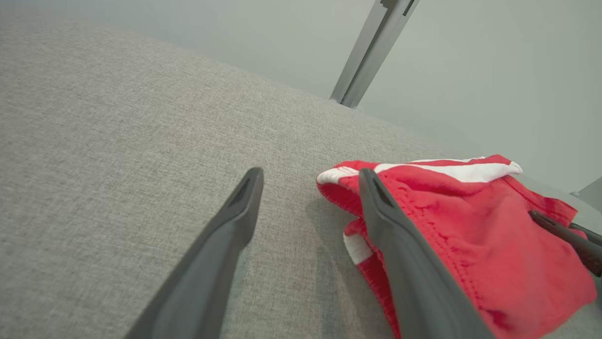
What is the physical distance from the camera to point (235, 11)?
0.47 meters

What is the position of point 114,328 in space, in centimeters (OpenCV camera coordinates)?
(-7.3, 6.2, 9.1)

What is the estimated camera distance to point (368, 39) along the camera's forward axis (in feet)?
1.66

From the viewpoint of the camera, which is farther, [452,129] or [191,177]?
[452,129]

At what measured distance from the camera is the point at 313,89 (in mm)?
585

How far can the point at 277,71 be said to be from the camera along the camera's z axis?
0.56 metres

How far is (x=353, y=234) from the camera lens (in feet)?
0.48

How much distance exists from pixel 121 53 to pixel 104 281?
0.696 ft

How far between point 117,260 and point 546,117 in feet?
3.02

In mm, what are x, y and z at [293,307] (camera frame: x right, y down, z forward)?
(-4, 67, 117)

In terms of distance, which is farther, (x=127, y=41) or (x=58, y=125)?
(x=127, y=41)

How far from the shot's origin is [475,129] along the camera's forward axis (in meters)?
0.64

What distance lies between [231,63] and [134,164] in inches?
18.70

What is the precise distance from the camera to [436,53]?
1.695ft

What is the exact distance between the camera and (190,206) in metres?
0.13

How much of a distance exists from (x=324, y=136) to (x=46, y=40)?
0.26 metres

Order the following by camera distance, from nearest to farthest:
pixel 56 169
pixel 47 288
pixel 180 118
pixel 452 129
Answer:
pixel 47 288 → pixel 56 169 → pixel 180 118 → pixel 452 129
